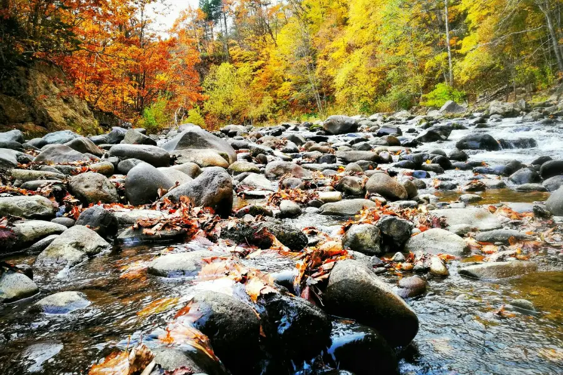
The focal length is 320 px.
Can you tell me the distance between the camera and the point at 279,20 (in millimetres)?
38375

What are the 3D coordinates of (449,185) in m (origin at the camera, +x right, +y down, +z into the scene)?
(3.65, -0.03, 6.88)

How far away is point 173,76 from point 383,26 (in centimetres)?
1606

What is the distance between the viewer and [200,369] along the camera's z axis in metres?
1.39

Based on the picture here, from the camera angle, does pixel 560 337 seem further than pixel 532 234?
No

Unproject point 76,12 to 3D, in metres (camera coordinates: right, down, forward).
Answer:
(-6.96, -5.96, 10.76)

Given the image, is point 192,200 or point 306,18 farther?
point 306,18

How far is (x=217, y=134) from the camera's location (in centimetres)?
1755

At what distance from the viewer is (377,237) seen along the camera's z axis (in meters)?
3.64

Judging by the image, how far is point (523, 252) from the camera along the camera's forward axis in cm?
333

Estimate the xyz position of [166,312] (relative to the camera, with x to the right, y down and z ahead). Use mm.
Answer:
(-705, 767, 1945)

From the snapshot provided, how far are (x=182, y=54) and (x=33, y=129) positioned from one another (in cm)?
1795

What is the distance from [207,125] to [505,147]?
23.8 metres

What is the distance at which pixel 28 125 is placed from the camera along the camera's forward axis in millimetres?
10211

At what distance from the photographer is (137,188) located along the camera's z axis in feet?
16.4

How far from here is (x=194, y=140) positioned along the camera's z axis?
28.9ft

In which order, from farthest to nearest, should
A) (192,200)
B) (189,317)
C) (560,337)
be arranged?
(192,200) > (560,337) > (189,317)

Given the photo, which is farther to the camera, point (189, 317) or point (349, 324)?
point (349, 324)

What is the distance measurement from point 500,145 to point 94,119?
15.5 meters

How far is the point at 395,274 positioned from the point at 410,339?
104 centimetres

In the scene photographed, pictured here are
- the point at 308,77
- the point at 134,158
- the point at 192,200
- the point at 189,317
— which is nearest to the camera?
the point at 189,317

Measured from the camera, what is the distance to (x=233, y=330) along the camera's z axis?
169 centimetres

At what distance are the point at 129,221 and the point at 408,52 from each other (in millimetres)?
25762
